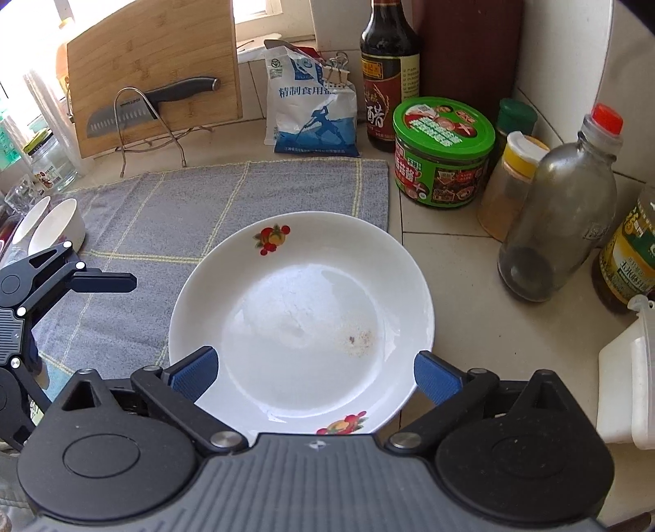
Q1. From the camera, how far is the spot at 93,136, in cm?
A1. 39.6 cm

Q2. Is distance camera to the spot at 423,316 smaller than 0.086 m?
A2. no

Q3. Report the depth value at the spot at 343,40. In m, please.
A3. 0.330 m

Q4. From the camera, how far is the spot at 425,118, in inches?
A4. 10.0 in

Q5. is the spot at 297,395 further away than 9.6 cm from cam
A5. yes

